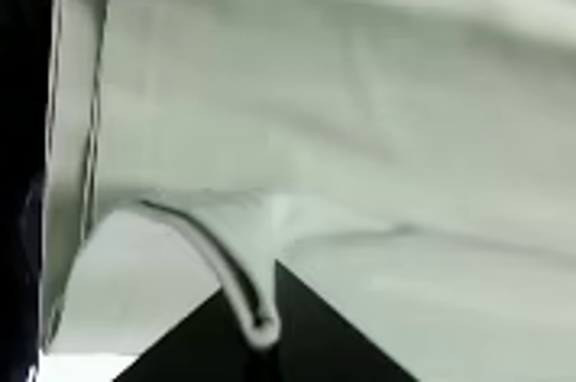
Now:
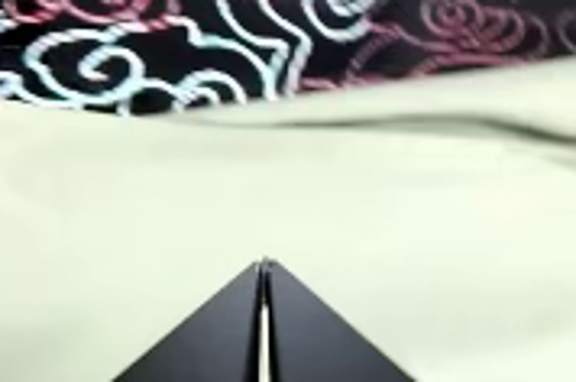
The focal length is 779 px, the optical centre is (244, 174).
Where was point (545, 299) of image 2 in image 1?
out of view
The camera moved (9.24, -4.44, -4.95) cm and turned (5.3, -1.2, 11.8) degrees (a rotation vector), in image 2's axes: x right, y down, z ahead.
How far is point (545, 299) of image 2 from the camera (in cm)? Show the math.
Match in image 1: out of view, so can't triangulate
Depth ≈ 37.0 cm
